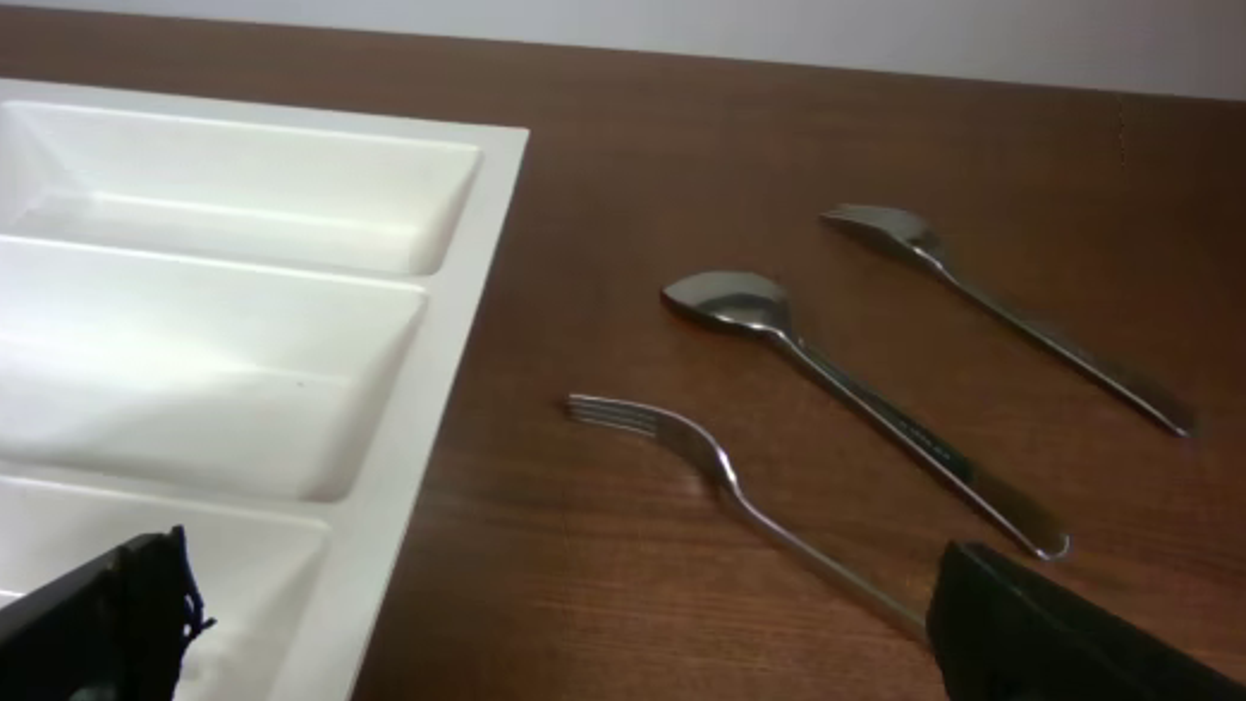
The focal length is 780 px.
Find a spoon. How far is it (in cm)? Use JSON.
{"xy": [735, 302], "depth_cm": 35.1}
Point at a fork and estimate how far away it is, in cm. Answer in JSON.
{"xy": [893, 230], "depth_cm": 40.0}
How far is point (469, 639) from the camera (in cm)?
24.0
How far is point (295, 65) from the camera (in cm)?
54.9
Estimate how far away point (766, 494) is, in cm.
28.5
